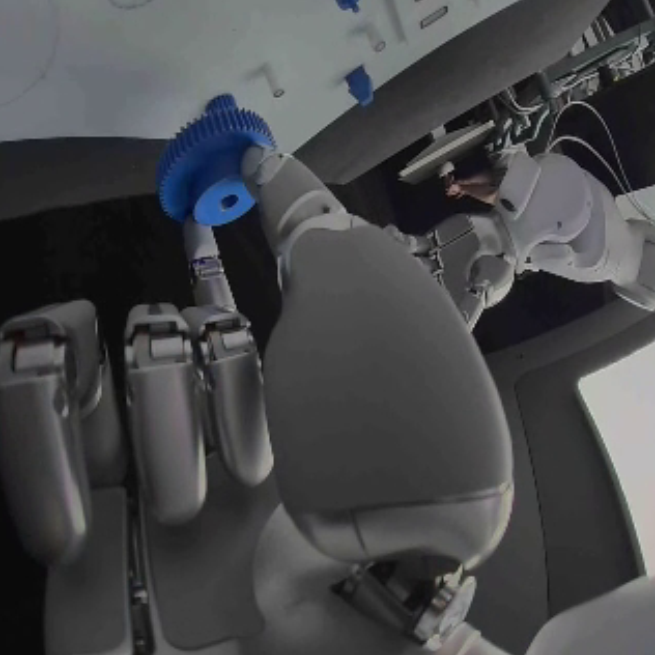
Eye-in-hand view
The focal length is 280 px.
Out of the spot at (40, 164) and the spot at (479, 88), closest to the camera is the spot at (40, 164).
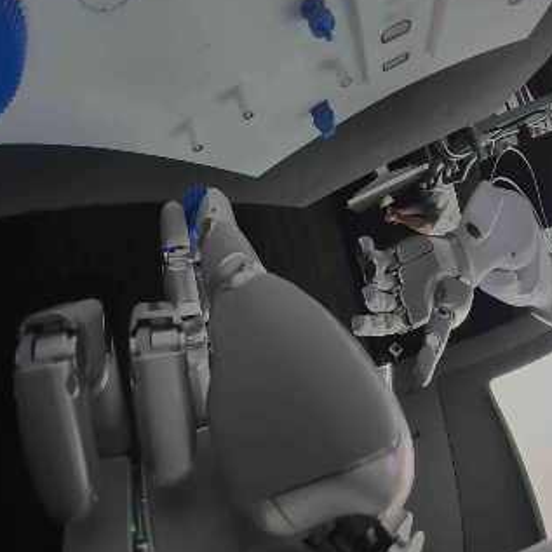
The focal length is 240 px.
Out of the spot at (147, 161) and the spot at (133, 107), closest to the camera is the spot at (133, 107).
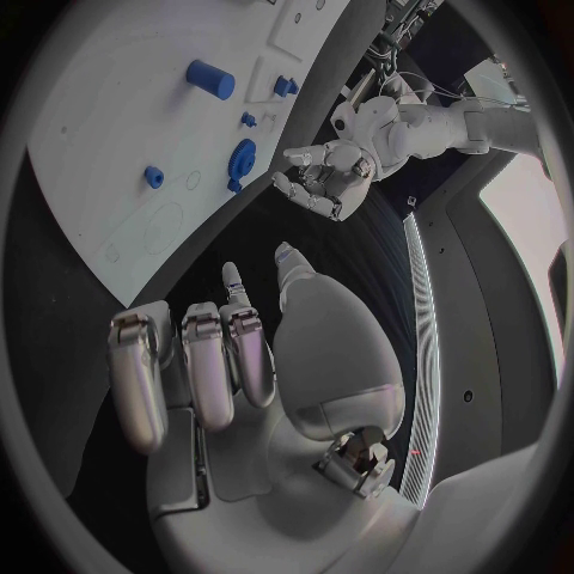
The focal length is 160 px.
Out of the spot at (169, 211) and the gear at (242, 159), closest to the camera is the spot at (169, 211).
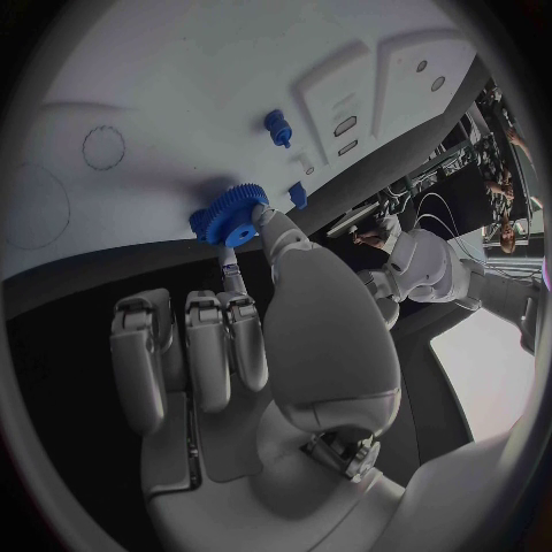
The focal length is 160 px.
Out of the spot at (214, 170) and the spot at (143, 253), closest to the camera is the spot at (214, 170).
